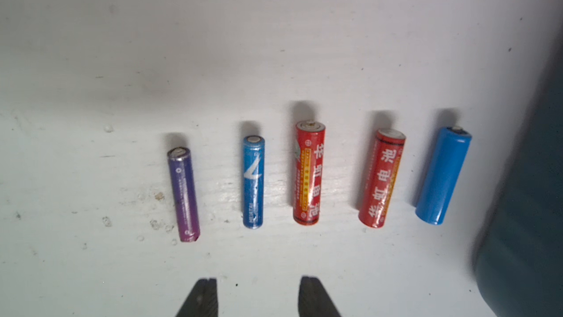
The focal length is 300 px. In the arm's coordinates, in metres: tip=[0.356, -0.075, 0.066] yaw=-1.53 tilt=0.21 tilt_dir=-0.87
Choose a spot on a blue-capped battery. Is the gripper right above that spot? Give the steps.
Blue-capped battery: pixel (452, 139)
Where the gripper would land: (245, 203)
Gap right in the picture ≈ 0.103 m
Gap up in the picture ≈ 0.024 m
Picture right, in the arm's axes = (cos(yaw), sin(yaw)) = (cos(-1.53), sin(-1.53)) = (0.041, -0.999)
Picture up, in the arm's axes = (-sin(yaw), cos(yaw)) = (0.999, 0.041)
Move = gap right × picture right + gap up × picture up = 0.103 × (0.041, -0.999) + 0.024 × (0.999, 0.041) = (0.028, -0.102) m
Target = tip + move = (0.356, -0.075) + (0.028, -0.102) = (0.384, -0.177) m
Length of the move = √(0.028² + (-0.102)²) = 0.106 m
Lined up (within 0.02 m)? 0.106 ≥ 0.02, so no
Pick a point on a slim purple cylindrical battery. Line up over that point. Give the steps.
Slim purple cylindrical battery: pixel (178, 155)
Where the gripper would land: (245, 203)
Gap right in the picture ≈ -0.028 m
Gap up in the picture ≈ 0.024 m
Picture right, in the arm's axes = (cos(yaw), sin(yaw)) = (cos(-1.53), sin(-1.53)) = (0.041, -0.999)
Picture up, in the arm's axes = (-sin(yaw), cos(yaw)) = (0.999, 0.041)
Move = gap right × picture right + gap up × picture up = -0.028 × (0.041, -0.999) + 0.024 × (0.999, 0.041) = (0.023, 0.029) m
Target = tip + move = (0.356, -0.075) + (0.023, 0.029) = (0.379, -0.046) m
Length of the move = √(0.023² + 0.029²) = 0.037 m
Lined up before moving (within 0.02 m)? 0.037 ≥ 0.02, so no
